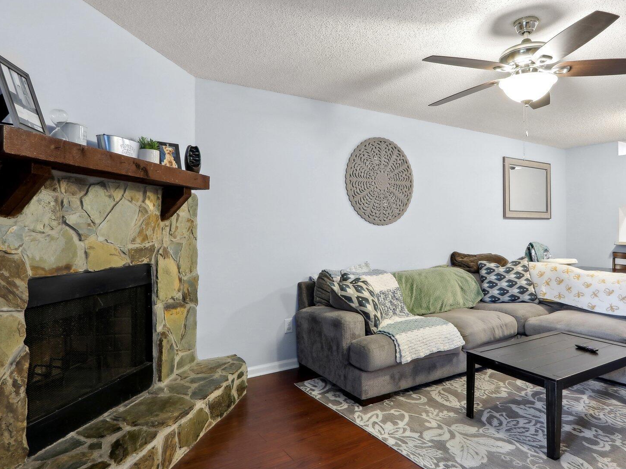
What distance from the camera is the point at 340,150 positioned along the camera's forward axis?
3.89 m

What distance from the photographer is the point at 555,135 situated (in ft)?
16.6

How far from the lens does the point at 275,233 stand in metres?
3.56

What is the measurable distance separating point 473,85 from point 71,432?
349 cm

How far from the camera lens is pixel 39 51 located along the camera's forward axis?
6.38 feet

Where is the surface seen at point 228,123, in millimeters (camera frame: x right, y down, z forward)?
(-678, -907, 3329)

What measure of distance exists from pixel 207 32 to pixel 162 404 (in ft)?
7.16

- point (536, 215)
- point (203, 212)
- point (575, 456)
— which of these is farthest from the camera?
point (536, 215)

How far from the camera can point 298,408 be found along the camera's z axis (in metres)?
2.83

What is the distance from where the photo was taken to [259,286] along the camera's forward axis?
3.48 metres

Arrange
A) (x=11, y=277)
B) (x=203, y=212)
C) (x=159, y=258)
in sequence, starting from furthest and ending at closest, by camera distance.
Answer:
(x=203, y=212), (x=159, y=258), (x=11, y=277)

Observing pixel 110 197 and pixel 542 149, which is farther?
pixel 542 149

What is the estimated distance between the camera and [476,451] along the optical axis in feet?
7.25

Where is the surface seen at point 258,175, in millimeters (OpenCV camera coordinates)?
(-453, -498, 3462)

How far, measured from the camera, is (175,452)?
219 centimetres

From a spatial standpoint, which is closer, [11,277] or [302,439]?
[11,277]

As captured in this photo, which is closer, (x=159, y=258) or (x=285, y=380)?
(x=159, y=258)

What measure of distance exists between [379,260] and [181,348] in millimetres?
2085

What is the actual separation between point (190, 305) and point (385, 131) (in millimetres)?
2549

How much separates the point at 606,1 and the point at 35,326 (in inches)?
126

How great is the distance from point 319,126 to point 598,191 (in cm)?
447

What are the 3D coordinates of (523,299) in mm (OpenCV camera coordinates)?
(2165, 660, 4101)

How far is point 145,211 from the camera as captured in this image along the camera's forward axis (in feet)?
8.49
